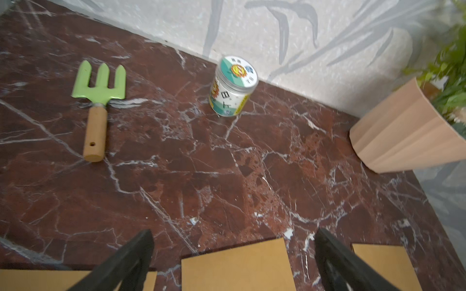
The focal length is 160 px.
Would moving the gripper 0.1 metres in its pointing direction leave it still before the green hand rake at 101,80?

Yep.

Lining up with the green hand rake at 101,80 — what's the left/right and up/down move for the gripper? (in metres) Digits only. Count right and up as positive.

[-0.230, +0.052]

